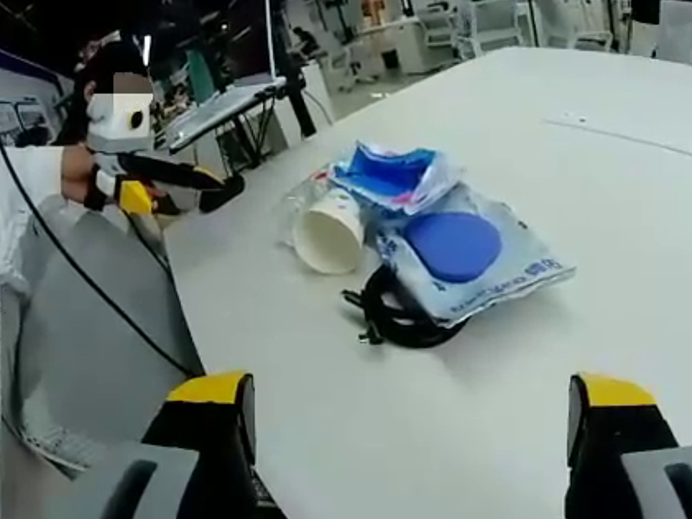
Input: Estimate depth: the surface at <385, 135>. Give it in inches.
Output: The surface at <385, 135> has a depth from the camera of 23.6 inches.
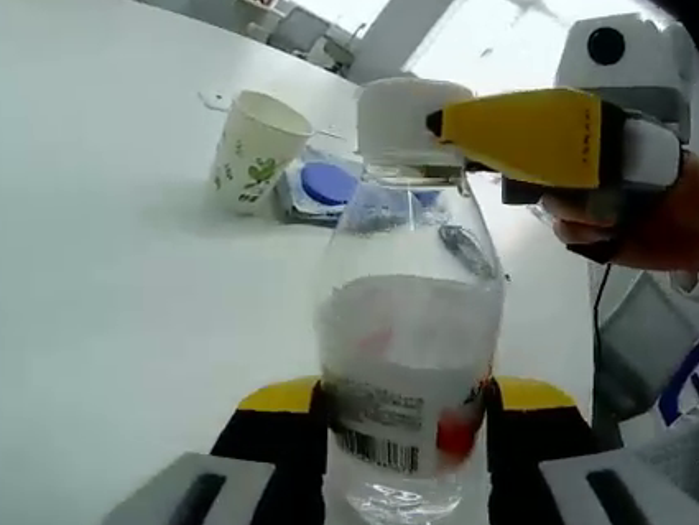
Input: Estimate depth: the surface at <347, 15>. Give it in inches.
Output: The surface at <347, 15> has a depth from the camera of 118.9 inches.
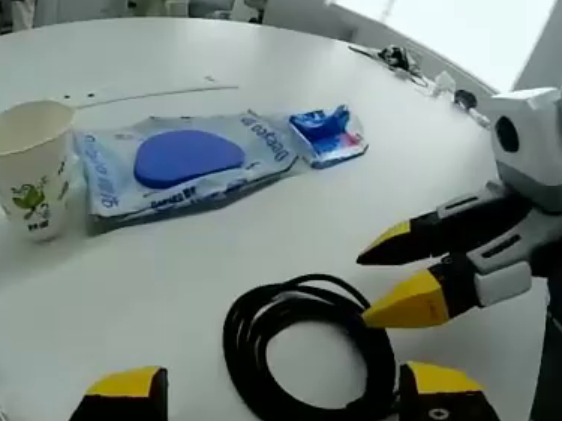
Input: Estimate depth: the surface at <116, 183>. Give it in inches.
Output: The surface at <116, 183> has a depth from the camera of 9.0 inches.
